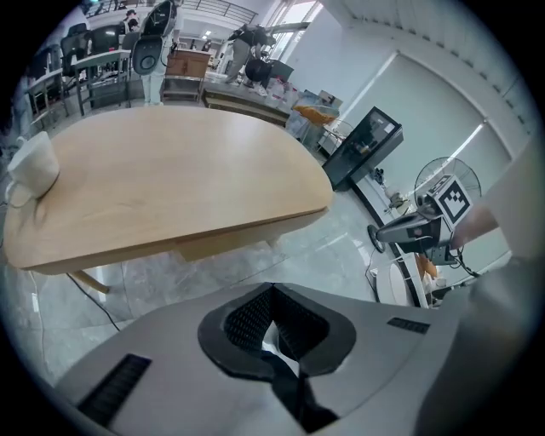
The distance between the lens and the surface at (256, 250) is 70.1 cm.
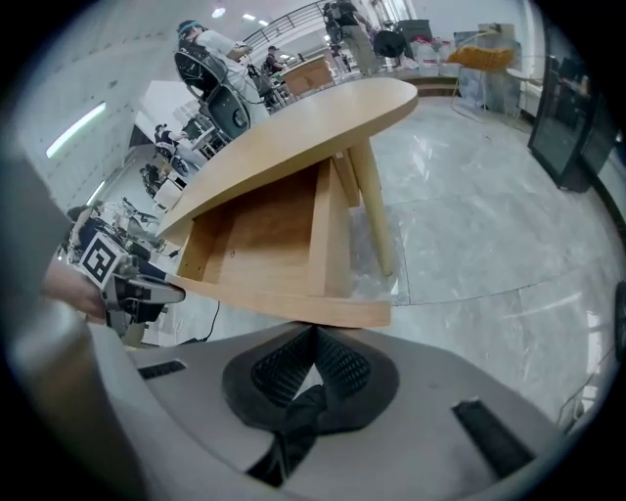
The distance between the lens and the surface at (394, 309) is 39.6 cm.
